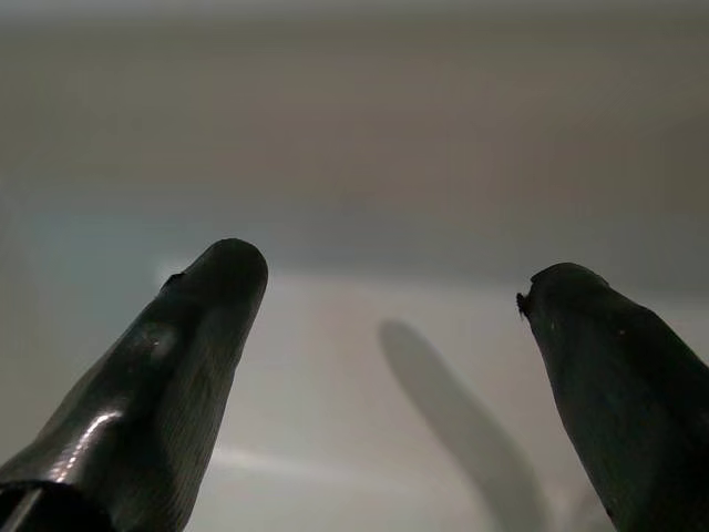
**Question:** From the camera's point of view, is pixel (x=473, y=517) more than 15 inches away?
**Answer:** Nope.

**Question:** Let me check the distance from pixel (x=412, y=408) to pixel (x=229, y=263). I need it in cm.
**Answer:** 11.4 centimeters.

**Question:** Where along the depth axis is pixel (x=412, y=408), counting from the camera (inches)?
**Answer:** 6.9 inches.

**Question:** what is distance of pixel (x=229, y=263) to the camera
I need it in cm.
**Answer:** 8.9 centimeters.

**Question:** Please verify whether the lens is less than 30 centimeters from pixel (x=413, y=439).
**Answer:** Yep.

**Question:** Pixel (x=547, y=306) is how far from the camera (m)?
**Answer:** 0.090 meters.

